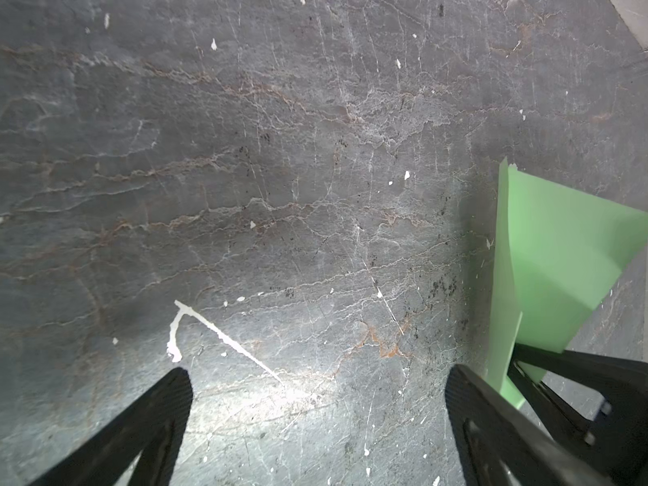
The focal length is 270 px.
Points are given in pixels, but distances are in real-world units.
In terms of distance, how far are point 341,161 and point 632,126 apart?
57.4 centimetres

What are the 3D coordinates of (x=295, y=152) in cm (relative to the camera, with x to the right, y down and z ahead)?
(-1.5, -4.6, 14.3)

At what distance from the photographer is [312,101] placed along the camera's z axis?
14.7 cm

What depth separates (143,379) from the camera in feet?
0.377

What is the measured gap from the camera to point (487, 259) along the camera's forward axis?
0.788 ft

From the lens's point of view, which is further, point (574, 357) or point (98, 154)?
point (574, 357)

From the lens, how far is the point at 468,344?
23.1 cm

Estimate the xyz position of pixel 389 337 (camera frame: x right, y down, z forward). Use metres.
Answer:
(0.044, 0.058, 0.185)

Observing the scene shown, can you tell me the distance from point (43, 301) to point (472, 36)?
12.14 inches

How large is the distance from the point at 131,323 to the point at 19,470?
0.054 meters

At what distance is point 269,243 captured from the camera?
13.9cm

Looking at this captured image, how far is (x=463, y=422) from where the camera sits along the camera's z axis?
8.8 cm

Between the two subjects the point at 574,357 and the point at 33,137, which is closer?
the point at 33,137

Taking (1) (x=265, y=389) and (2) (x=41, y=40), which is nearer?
(2) (x=41, y=40)

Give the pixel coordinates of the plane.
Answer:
(559, 261)

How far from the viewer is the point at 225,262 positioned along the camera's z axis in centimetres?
12.9

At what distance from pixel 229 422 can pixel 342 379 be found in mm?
66

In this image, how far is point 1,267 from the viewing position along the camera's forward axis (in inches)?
3.60
